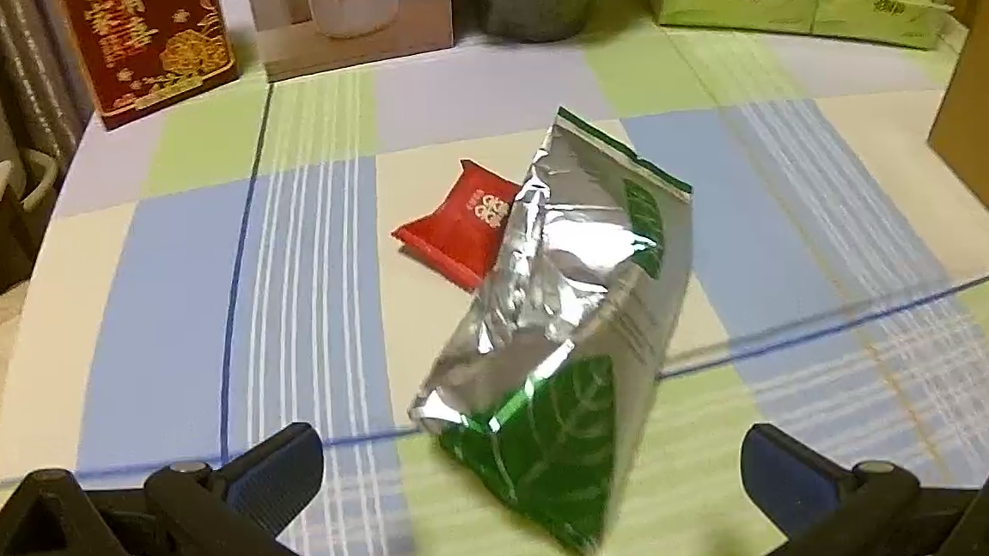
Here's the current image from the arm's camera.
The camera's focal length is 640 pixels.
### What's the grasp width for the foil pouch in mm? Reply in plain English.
roughly 78mm

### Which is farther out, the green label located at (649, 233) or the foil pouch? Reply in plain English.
It would be the green label.

